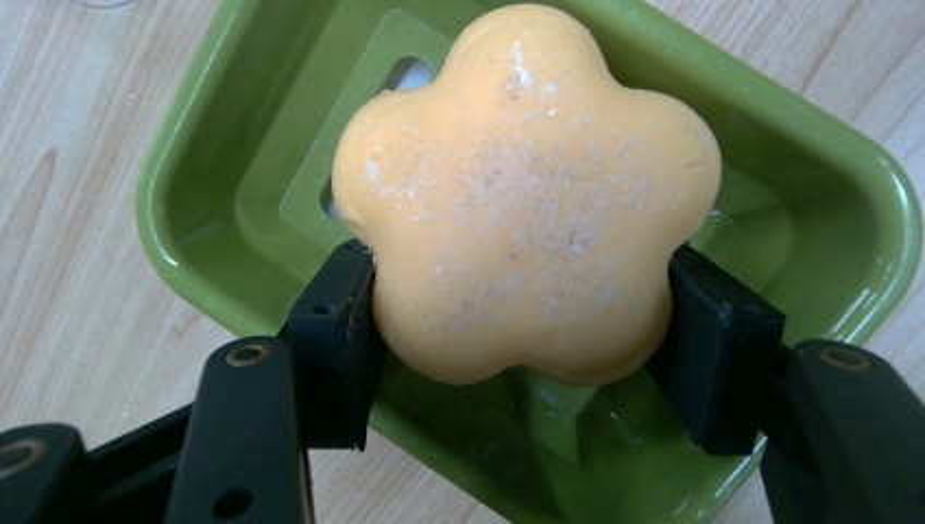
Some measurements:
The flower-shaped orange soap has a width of 5.6 centimeters.
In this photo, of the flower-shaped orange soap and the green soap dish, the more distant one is the green soap dish.
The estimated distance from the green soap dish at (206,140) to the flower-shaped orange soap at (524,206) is 7.1 centimeters.
